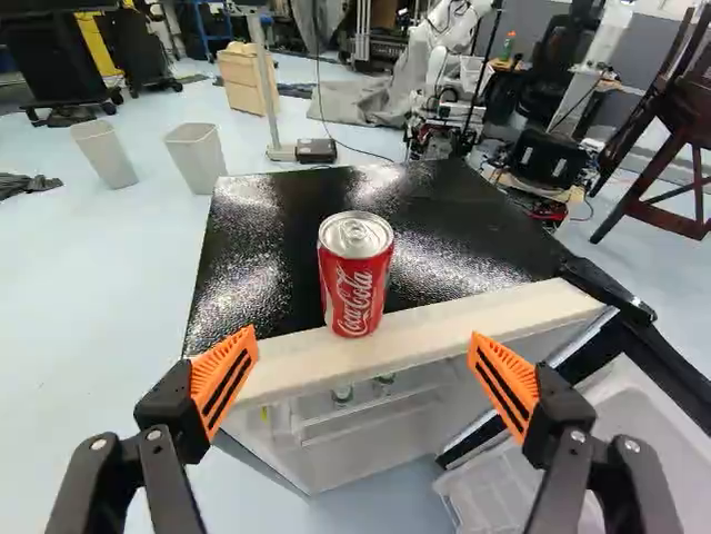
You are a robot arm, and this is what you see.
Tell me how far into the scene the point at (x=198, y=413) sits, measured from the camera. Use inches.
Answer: around 4.5 inches
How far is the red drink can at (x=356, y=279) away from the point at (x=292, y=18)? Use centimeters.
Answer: around 845.1 centimeters
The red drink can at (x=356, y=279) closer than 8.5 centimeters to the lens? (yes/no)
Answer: no
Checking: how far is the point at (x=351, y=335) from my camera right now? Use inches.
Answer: around 9.7 inches
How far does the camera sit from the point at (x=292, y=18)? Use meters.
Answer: around 5.970 meters
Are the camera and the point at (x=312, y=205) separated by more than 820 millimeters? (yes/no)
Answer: no
